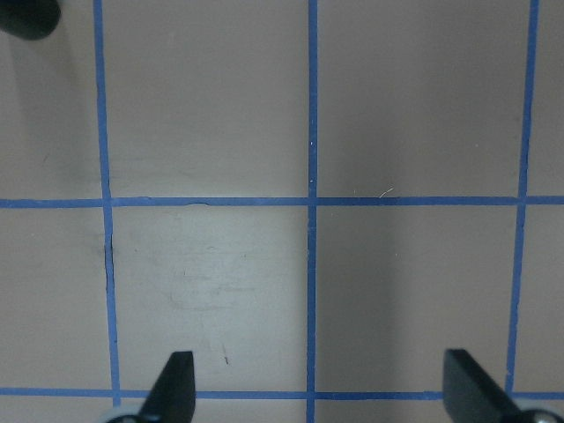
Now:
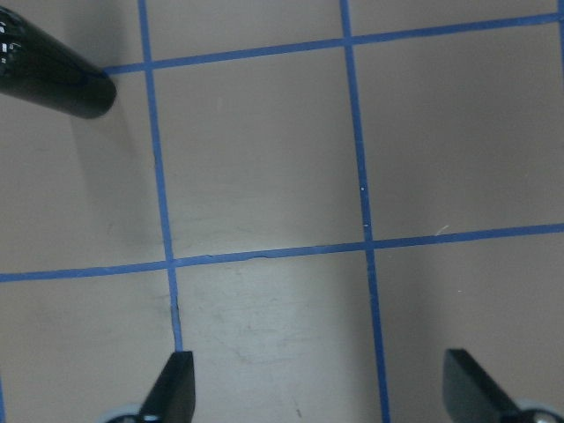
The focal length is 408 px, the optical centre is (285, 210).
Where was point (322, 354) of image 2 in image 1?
[255, 306]
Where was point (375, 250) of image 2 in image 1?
[318, 207]
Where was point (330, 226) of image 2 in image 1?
[275, 179]
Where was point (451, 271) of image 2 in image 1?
[390, 235]
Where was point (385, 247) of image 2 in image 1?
[328, 204]
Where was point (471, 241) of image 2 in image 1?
[413, 207]
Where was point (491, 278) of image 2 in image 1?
[428, 245]
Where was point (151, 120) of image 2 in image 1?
[96, 48]
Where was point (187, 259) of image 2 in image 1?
[125, 199]
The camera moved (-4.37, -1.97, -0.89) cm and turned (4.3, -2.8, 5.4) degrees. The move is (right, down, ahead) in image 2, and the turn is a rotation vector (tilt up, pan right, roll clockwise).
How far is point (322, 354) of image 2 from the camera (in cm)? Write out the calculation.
Match in image 1: (255, 306)
Lens distortion: small
Without the rotation = (255, 306) rotated by (-4.3, 2.8, -5.4) degrees = (285, 340)
Parallax in x = 285 − 322 = -37 px
Pixels from centre = 285 − 285 = 0 px
Depth = (focal length × move right − pixels from centre × move ahead) ÷ parallax = (408 × (-4.37) − 0 × (-0.89)) ÷ (-37) = (-1782.96 − 0) ÷ (-37) = -1782.96 ÷ (-37) = 48.2 cm
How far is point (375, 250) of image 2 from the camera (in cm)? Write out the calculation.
Match in image 1: (318, 207)
Lens distortion: small
Without the rotation = (318, 207) rotated by (-4.3, 2.8, -5.4) degrees = (339, 234)
Parallax in x = 339 − 375 = -36 px
Pixels from centre = 339 − 285 = 54 px
Depth = (focal length × move right − pixels from centre × move ahead) ÷ parallax = (408 × (-4.37) − 54 × (-0.89)) ÷ (-36) = (-1782.96 − (-48.06)) ÷ (-36) = -1734.9 ÷ (-36) = 48.2 cm
